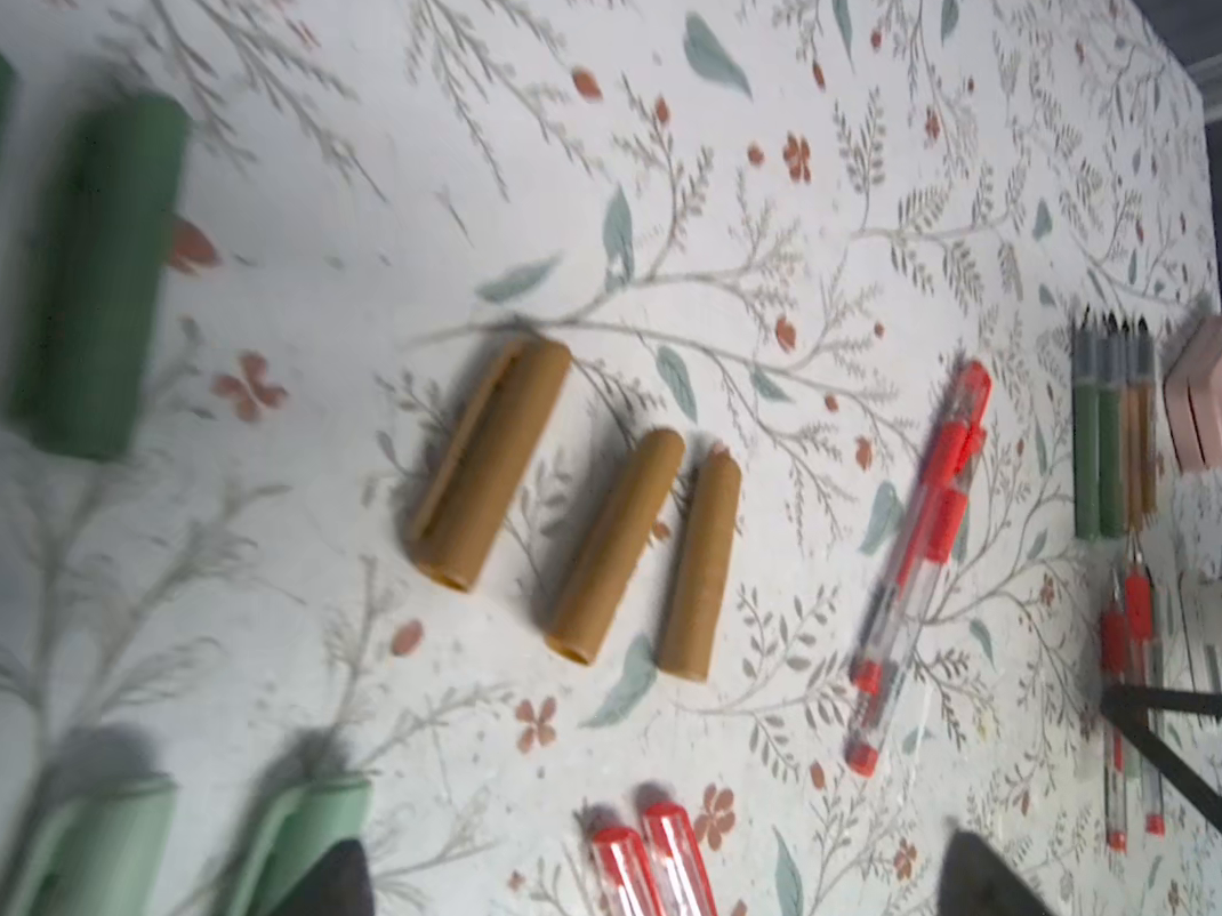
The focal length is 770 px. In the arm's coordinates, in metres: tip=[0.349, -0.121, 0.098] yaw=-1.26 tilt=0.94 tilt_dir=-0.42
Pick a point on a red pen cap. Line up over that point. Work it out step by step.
Red pen cap: at (676, 860)
Where the gripper would land: (379, 766)
Error right in the image ≈ 0.077 m
Error up in the image ≈ -0.031 m
Image right, in the arm's axes = (cos(yaw), sin(yaw)) = (cos(-1.26), sin(-1.26)) = (0.306, -0.952)
Image up, in the arm's axes = (-sin(yaw), cos(yaw)) = (0.952, 0.306)
Move = error right × image right + error up × image up = 0.077 × (0.306, -0.952) + (-0.031) × (0.952, 0.306) = (-0.006, -0.083) m
New position = tip + move = (0.349, -0.121) + (-0.006, -0.083) = (0.343, -0.204) m
Distance to move = √((-0.006)² + (-0.083)²) = 0.083 m
Lined up to begin with (within 0.02 m)? 0.083 ≥ 0.02, so no
